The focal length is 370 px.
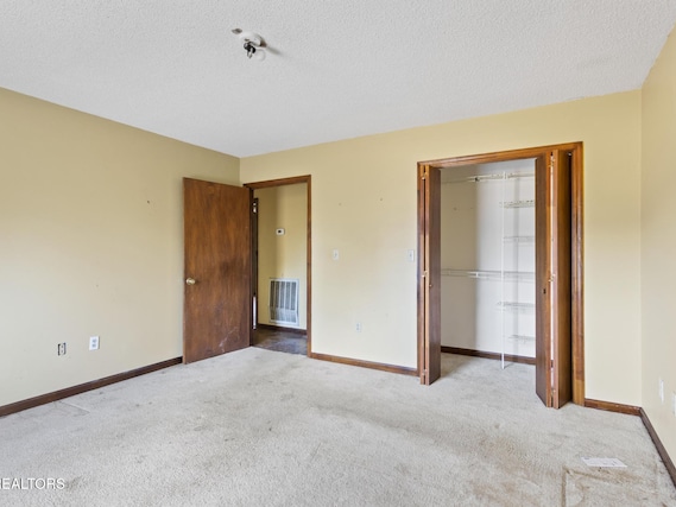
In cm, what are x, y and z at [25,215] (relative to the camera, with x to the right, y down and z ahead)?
(-236, -29, 279)

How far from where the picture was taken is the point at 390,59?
2.27 metres

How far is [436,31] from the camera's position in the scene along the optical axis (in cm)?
197

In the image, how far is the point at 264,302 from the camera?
224 inches

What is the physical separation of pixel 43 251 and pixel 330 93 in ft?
8.37

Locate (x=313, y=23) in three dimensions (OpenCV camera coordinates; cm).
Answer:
(-13, -118, 190)

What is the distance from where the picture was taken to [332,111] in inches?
123

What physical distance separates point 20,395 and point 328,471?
2.45 m

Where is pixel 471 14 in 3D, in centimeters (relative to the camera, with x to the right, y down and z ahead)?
(66, -118, 183)

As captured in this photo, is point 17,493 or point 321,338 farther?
point 321,338

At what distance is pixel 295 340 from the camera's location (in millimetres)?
5015

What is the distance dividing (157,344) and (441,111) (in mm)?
3490

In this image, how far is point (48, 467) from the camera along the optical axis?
205 cm

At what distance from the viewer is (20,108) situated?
276 centimetres

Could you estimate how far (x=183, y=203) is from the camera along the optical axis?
3.95 m

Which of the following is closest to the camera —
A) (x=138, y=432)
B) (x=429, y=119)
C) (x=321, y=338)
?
(x=138, y=432)

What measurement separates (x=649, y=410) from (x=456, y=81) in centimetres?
255

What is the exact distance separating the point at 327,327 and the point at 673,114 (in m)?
3.23

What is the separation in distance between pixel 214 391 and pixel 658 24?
3.78 meters

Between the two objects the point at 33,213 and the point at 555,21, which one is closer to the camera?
the point at 555,21

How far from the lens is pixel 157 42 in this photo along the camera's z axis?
206 cm

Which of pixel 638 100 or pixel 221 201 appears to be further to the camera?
pixel 221 201

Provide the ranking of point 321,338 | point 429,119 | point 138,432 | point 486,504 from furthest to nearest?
point 321,338 > point 429,119 > point 138,432 > point 486,504
